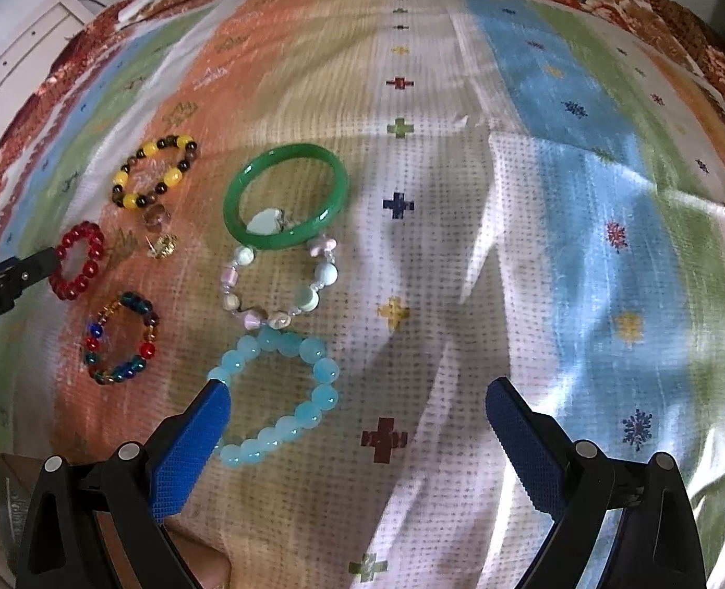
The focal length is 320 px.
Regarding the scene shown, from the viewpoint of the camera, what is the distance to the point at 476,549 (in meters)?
0.10

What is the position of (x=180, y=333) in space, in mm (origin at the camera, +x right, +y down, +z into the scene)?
(-98, 21, 152)

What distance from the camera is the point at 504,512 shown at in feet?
0.35

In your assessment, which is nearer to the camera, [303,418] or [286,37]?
[303,418]

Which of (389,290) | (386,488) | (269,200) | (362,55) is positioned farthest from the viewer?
(362,55)

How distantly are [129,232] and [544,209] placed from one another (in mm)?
267

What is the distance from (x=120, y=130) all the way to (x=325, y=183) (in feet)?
0.85

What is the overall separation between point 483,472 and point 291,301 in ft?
0.38

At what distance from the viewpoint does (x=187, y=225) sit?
17.6 cm

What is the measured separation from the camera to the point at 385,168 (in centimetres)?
17.1

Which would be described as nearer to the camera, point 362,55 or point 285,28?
point 362,55

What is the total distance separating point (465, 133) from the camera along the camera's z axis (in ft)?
0.56

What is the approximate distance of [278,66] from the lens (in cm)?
22.5

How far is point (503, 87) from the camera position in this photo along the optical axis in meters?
0.19

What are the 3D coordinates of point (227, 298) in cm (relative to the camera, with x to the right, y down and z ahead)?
(-6.8, 0.2, 15.2)

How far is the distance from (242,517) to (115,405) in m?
0.10

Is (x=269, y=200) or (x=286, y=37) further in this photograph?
(x=286, y=37)

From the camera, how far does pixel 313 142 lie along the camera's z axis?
0.18 metres

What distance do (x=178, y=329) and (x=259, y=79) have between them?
0.21 metres

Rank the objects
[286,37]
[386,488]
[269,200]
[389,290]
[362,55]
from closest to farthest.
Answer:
[386,488]
[389,290]
[269,200]
[362,55]
[286,37]

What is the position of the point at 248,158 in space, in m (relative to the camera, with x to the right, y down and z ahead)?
(-0.075, -0.089, 0.188)

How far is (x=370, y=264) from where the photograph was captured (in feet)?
0.51

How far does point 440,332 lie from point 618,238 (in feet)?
0.44
